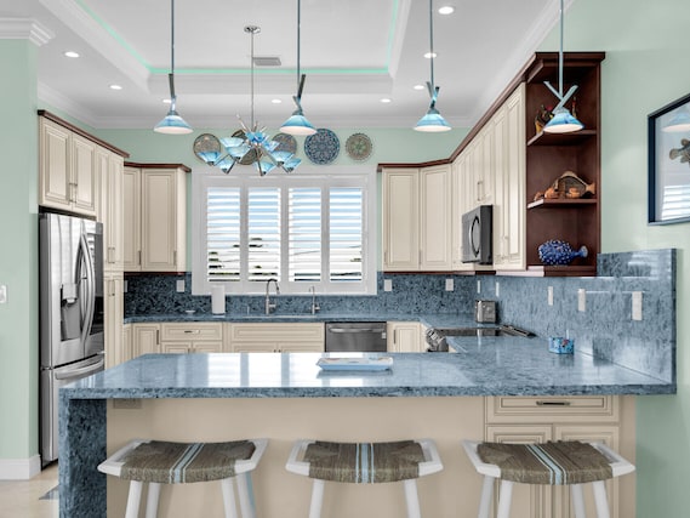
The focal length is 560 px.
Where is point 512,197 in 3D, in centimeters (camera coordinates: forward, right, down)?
(314, 94, -35)

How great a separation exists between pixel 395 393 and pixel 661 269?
3.70 feet

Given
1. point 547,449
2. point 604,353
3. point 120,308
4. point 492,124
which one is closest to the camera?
point 547,449

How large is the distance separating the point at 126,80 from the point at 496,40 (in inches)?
113

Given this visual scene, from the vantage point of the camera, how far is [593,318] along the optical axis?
2.77 meters

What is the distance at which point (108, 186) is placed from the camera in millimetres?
4687

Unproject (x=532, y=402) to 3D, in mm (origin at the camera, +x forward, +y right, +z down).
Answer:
(2257, 758, 576)

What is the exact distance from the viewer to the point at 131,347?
5179mm

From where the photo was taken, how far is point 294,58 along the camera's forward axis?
14.9 ft

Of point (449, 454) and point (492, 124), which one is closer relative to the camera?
point (449, 454)

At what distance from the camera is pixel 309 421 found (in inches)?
92.5

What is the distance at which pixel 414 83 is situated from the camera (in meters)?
4.52

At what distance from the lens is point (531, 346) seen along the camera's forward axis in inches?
125

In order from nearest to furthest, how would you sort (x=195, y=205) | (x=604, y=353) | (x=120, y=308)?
(x=604, y=353) → (x=120, y=308) → (x=195, y=205)

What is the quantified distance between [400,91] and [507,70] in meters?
0.92

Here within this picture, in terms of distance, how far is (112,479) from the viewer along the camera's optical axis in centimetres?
239

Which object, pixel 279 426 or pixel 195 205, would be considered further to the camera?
pixel 195 205

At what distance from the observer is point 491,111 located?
3.45 meters

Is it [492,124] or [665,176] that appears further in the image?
[492,124]

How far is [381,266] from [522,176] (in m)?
2.90

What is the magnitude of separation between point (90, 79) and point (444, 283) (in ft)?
12.0

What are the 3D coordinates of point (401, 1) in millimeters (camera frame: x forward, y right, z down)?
(3488, 354, -1591)

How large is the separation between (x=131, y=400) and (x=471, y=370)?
1427 mm
